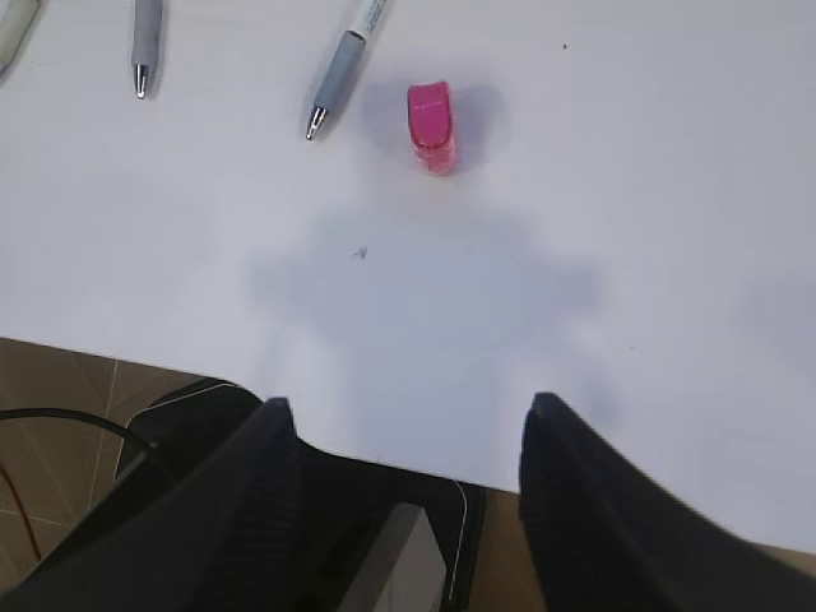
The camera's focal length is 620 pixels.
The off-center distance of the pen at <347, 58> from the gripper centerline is 0.9 inches left.
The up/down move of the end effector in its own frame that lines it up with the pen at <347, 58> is 1.8 inches up.
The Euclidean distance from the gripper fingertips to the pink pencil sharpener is 7.4 inches.
